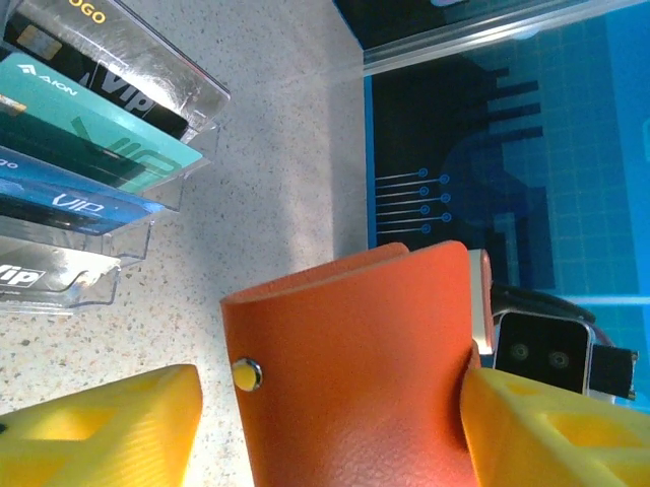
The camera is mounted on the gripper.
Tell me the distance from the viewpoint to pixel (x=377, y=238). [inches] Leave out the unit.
31
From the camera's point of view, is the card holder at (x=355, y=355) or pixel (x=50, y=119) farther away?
pixel (x=50, y=119)
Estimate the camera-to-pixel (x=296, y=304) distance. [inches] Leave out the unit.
3
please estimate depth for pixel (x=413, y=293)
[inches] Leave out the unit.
4
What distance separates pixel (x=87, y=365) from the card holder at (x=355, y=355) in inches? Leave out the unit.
9
